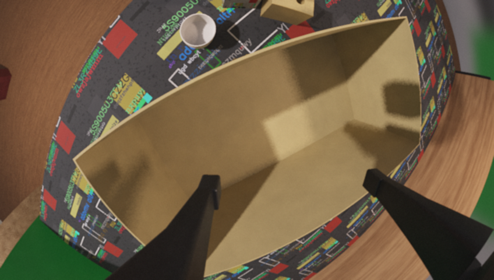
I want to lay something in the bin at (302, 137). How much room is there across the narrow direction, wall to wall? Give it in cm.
18 centimetres
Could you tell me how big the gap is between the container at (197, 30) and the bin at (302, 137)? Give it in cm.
4 centimetres
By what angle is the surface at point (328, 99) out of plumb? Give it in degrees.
90°
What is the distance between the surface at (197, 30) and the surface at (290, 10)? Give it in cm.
14 centimetres
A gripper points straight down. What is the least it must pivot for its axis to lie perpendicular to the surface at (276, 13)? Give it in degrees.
90°
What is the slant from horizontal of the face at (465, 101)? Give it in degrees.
90°
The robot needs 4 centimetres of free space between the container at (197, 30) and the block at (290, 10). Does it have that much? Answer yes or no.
Yes
